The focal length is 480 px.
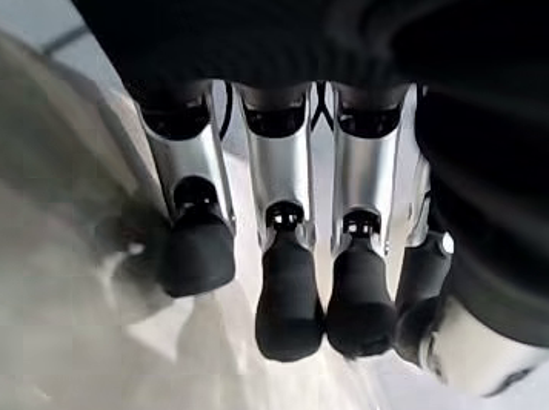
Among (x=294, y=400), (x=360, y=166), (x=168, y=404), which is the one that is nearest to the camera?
(x=168, y=404)

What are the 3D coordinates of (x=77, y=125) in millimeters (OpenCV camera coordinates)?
(-39, -15, 105)

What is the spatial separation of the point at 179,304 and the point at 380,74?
0.07 m

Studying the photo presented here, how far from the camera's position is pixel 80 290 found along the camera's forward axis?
0.09 m

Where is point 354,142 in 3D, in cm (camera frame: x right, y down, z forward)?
(1.9, -1.4, 11.3)

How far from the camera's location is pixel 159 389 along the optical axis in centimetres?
9.2

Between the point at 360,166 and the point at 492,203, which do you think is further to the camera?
the point at 360,166

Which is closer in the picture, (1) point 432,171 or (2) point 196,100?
(1) point 432,171

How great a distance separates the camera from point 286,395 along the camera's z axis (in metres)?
0.15

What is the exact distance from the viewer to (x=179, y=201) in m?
0.11

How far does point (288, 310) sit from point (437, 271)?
0.142 feet

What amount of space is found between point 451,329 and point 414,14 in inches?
2.25

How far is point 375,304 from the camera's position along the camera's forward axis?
0.368 ft

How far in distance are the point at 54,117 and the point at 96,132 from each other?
1.0 cm

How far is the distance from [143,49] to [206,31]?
0.01 m

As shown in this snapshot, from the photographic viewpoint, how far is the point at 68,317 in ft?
0.27

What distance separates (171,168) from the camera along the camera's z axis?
0.362ft

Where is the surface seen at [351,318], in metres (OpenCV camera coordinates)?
(0.018, 0.027, 0.111)

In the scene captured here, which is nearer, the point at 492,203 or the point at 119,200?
the point at 492,203

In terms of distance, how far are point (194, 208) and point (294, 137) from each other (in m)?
0.03

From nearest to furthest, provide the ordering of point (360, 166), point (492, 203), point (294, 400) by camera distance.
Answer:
point (492, 203) → point (360, 166) → point (294, 400)

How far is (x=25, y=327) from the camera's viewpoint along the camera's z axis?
71 millimetres

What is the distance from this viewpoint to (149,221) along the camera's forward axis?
0.377 ft
